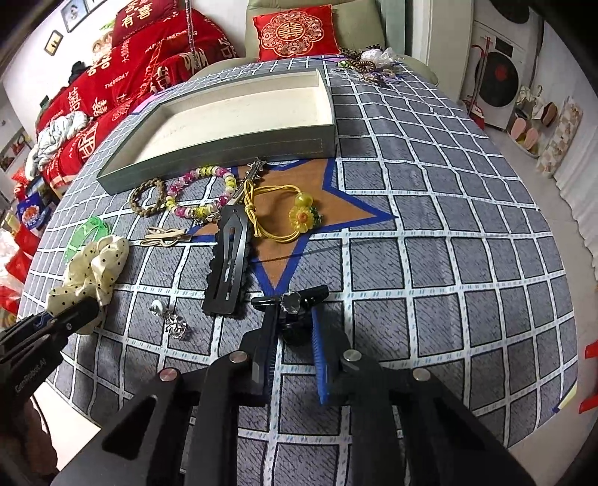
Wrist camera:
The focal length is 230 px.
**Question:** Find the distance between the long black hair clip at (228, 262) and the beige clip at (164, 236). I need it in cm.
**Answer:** Measured point to point, the long black hair clip at (228, 262) and the beige clip at (164, 236) are 7.2 cm apart.

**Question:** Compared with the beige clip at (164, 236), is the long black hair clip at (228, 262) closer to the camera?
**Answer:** Yes.

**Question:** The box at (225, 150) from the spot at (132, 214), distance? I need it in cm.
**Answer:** The segment joining the box at (225, 150) and the spot at (132, 214) has a length of 12.1 cm.

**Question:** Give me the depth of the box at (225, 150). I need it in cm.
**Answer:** From the viewpoint of this photo, the box at (225, 150) is 18.6 cm away.

